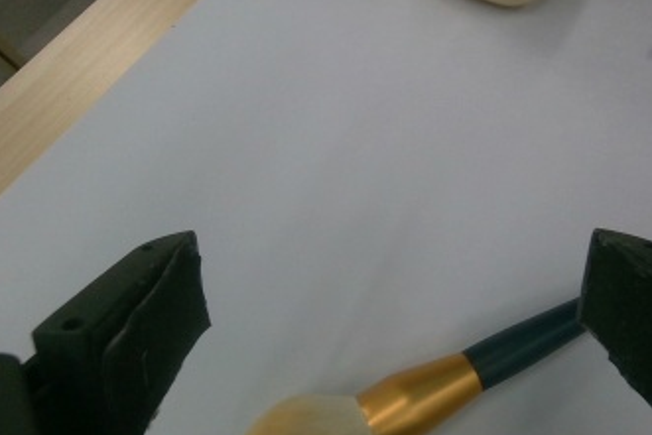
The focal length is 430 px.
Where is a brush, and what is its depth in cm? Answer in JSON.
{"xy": [365, 424], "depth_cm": 15.1}
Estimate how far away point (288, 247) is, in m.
0.210
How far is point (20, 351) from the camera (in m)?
0.202
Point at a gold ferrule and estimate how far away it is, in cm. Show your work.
Location: (420, 394)
Edge pixels: (369, 424), (473, 372)
Apparent span = sqrt((473 - 369)^2 + (424 - 372)^2) = 116 px
True span: about 4.4 cm
Distance = focal length * true span / apparent span = 430 * 4.4 / 116 = 16.3 cm
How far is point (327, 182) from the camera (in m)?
0.222
